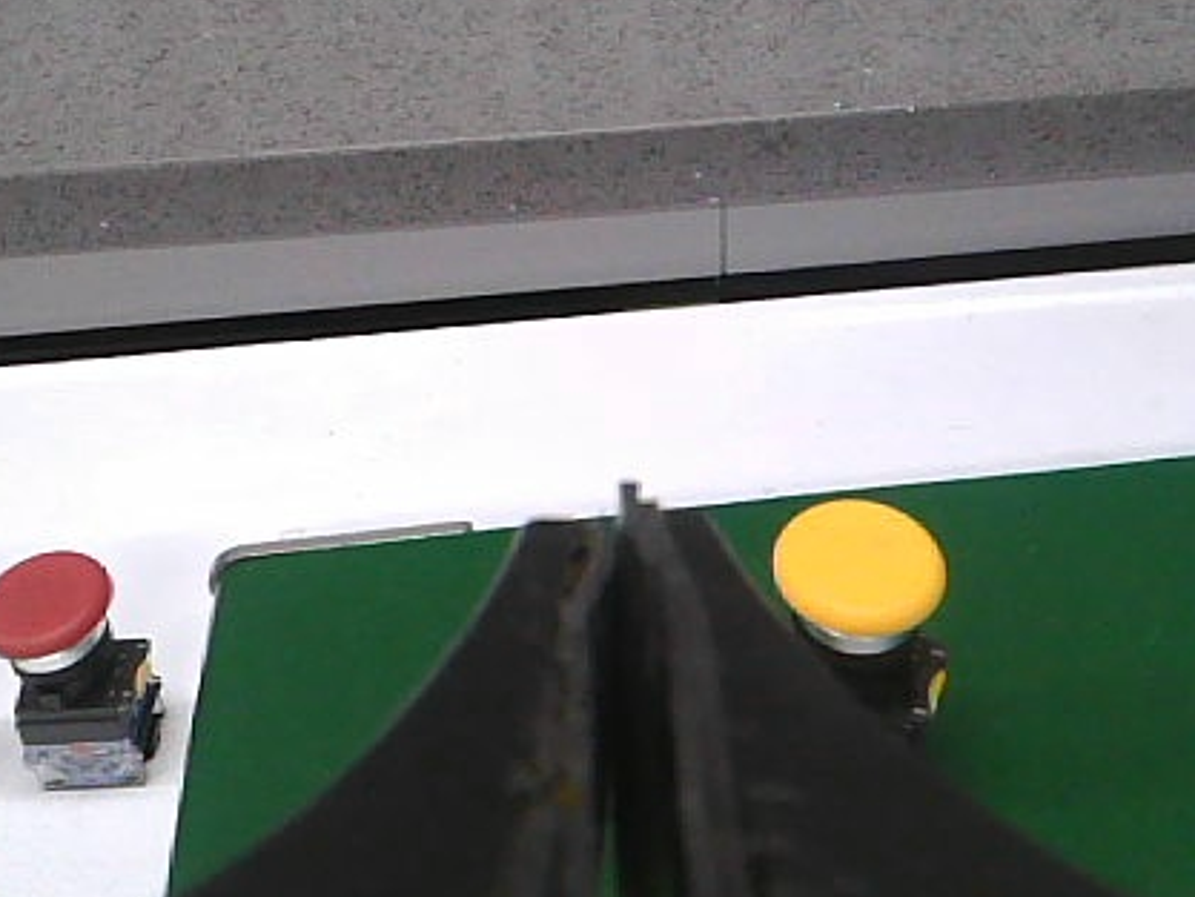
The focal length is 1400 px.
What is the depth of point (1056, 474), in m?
0.440
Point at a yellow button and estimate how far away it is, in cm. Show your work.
Location: (864, 574)
Endpoints: (775, 567), (944, 567)
Apparent size = 944 - 775 = 169 px
Actual size ≈ 4.1 cm
Distance = focal length * actual size / apparent size = 1400 * 4.1 / 169 = 34.0 cm
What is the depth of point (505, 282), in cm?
62.5
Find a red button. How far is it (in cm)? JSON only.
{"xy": [47, 603], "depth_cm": 41.7}
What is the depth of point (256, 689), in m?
0.395
